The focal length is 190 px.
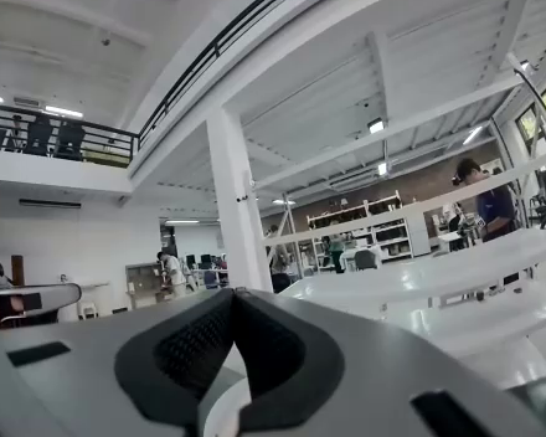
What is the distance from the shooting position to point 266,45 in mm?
1141

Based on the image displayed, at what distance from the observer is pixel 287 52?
1.060m

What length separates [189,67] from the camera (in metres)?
1.968

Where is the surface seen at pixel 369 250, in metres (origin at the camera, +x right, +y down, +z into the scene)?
(2.101, 0.704, 4.029)

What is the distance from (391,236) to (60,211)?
331.57 inches

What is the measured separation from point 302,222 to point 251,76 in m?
5.086

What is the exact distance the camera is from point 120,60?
8.638 feet

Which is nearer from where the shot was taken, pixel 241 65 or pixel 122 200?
pixel 241 65

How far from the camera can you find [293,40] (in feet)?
3.356

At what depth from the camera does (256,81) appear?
1.251m

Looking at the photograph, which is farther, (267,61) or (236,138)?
(236,138)

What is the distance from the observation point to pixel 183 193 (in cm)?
388.0

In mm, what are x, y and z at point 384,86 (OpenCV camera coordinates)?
(1301, -1395, 1700)

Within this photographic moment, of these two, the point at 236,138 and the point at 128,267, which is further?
the point at 128,267

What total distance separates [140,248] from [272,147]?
3.781 metres

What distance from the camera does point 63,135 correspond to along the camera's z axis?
6.228ft

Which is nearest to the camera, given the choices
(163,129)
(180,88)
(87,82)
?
(163,129)

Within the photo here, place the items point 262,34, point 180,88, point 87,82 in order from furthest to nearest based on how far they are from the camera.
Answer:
point 87,82
point 180,88
point 262,34

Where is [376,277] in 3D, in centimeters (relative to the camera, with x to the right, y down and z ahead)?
(77.5, 44.0, 134.6)

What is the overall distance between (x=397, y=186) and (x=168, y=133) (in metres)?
5.567

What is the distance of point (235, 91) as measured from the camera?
4.364 feet

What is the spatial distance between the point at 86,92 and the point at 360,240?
365.99 inches

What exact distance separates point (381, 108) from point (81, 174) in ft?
16.184
